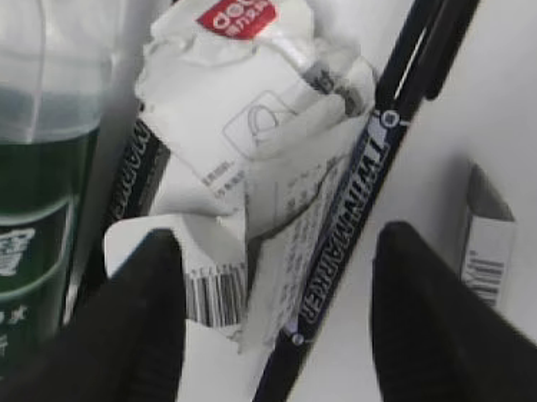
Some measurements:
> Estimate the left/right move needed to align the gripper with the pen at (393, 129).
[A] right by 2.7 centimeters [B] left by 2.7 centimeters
A
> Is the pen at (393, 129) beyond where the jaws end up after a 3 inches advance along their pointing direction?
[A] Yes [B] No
B
